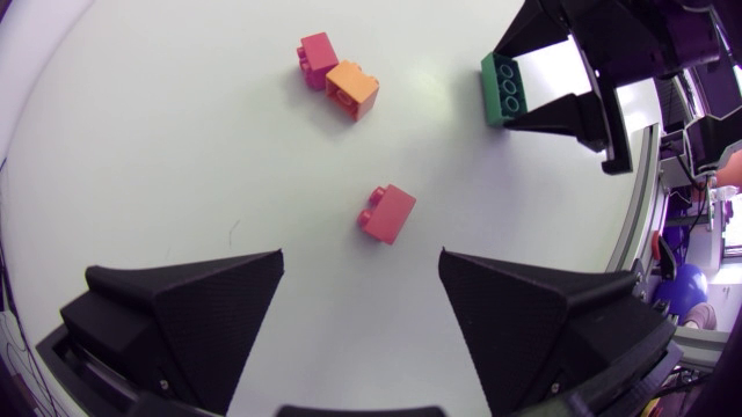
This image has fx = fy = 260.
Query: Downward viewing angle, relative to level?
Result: Roughly 82 deg
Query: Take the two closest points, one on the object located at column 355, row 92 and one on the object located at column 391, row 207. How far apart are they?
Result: Roughly 5 centimeters
